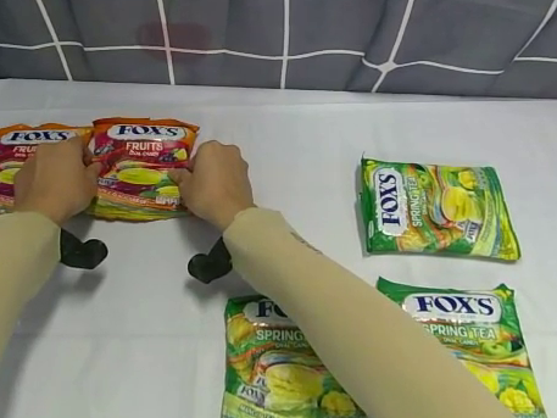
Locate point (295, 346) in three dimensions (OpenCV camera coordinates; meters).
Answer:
(0.015, 0.140, 0.554)

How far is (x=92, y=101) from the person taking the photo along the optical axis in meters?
0.755

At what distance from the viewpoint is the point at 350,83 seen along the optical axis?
0.778 m

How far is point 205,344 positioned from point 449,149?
1.294 ft

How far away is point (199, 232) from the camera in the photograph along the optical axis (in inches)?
25.65

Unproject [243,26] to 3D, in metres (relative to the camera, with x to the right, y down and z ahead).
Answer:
(-0.044, -0.253, 0.676)

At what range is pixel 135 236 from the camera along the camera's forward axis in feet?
2.093

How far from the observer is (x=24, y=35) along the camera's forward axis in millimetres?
694

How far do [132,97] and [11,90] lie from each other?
7.02 inches

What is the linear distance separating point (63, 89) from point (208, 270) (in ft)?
1.347

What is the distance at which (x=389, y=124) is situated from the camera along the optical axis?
0.753 meters

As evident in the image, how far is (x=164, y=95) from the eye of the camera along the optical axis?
767 mm

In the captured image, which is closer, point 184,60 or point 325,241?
point 325,241

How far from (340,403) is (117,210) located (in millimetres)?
319

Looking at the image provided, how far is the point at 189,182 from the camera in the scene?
59.1 centimetres

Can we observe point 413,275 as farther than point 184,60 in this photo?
No

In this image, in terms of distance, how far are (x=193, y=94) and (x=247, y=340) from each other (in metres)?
0.391

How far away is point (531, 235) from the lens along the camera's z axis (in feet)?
2.142

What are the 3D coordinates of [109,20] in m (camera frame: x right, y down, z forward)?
(-0.213, -0.262, 0.672)

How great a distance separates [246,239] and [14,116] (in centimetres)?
43.0
